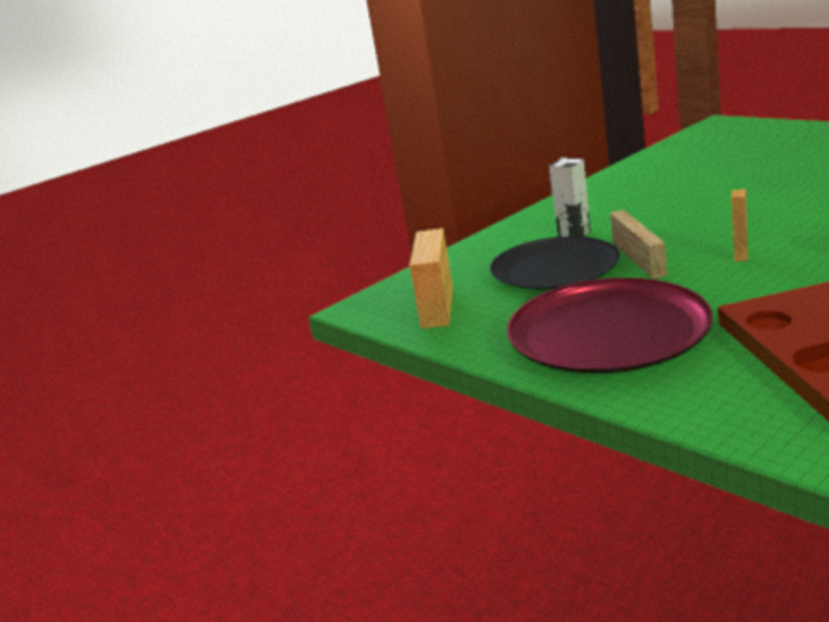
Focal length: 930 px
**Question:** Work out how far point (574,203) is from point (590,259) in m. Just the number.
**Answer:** 0.086

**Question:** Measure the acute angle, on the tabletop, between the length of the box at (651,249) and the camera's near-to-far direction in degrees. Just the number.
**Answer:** 4

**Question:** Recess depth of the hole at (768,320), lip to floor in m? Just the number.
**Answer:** 0.008

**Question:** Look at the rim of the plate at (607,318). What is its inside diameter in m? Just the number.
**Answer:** 0.189

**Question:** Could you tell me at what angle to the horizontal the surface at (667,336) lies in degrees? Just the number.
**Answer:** 0

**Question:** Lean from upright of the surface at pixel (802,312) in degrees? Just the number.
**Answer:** 90

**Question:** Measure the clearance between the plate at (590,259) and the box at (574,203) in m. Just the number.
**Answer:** 0.016

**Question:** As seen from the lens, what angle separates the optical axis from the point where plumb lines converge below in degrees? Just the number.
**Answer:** 66

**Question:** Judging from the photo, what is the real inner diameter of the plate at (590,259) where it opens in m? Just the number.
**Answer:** 0.144

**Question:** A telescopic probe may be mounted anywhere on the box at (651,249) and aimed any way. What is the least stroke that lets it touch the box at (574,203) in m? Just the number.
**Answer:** 0.046

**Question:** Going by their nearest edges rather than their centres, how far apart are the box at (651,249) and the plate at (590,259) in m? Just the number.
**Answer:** 0.010

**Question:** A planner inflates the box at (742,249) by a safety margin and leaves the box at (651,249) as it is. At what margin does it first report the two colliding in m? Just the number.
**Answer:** 0.077

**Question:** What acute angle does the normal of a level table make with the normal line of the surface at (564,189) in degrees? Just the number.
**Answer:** 89

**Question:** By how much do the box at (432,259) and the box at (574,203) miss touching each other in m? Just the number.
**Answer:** 0.175

